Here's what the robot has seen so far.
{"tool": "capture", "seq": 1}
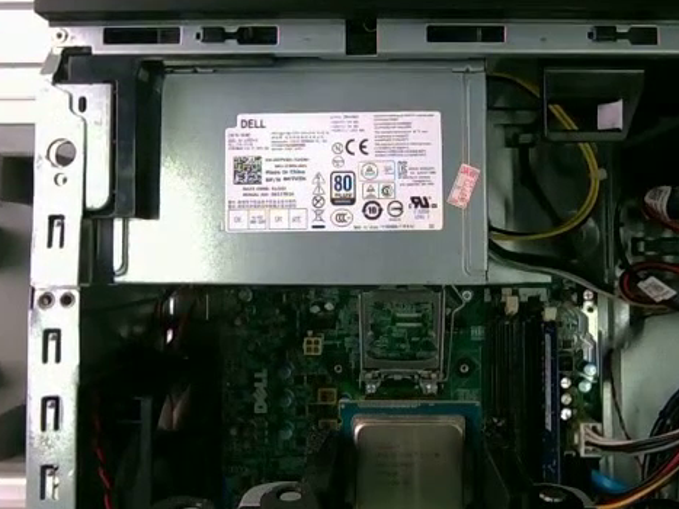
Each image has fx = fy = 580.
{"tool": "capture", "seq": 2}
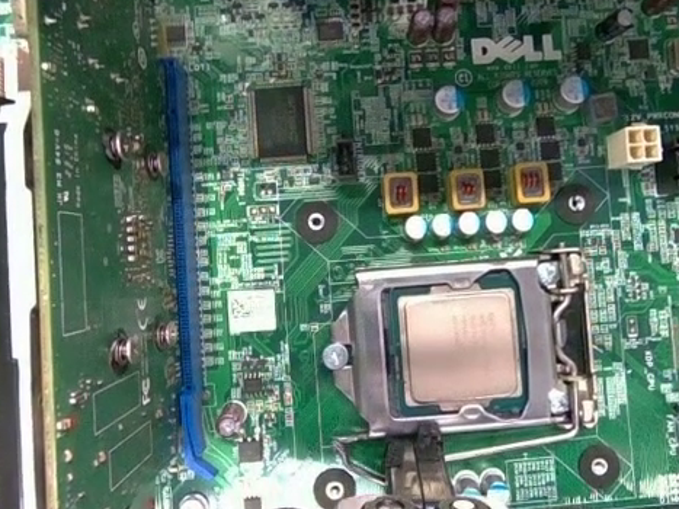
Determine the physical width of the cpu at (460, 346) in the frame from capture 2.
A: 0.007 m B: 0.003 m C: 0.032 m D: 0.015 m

C

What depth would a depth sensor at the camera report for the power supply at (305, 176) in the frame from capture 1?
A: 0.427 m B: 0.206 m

B

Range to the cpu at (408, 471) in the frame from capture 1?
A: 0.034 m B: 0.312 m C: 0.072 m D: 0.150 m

D

